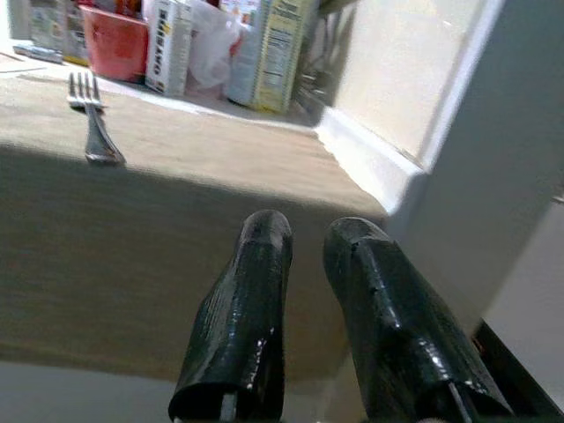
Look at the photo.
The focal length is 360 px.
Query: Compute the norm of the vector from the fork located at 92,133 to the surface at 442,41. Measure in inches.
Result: ~9.8 in
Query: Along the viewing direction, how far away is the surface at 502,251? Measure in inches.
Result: ~9.9 in
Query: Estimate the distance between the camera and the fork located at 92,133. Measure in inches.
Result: ~9.7 in
